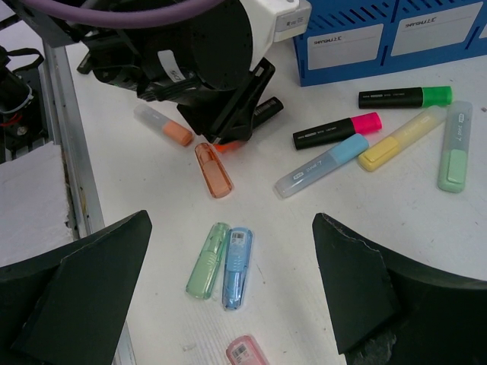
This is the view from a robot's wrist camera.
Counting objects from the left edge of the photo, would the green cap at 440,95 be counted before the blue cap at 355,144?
no
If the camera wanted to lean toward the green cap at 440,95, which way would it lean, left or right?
right
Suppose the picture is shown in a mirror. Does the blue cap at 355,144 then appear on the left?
yes
